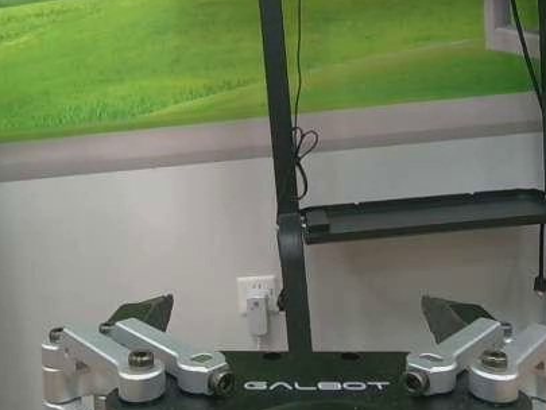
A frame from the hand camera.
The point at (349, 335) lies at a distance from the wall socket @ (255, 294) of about 22.9 cm.
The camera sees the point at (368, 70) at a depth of 108.6 cm.
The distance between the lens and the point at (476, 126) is 109.4 cm.
